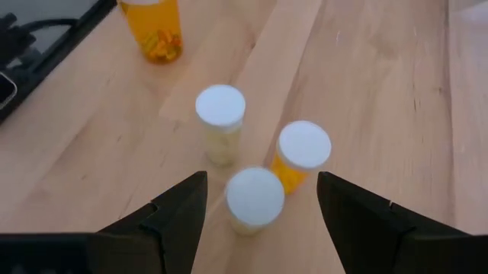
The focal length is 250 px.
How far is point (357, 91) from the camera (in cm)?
21.7
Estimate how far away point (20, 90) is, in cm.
19.2
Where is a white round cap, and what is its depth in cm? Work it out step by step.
Position in the image: (221, 101)
Endpoints: (196, 101), (244, 109)
Size in pixels = √((244 - 196)² + (109 - 101)²) = 49 px
Physical size ≈ 2.6 cm
Depth = focal length × physical size / size in pixels = 250 × 2.6 / 49 = 13.3 cm
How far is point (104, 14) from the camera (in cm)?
24.3
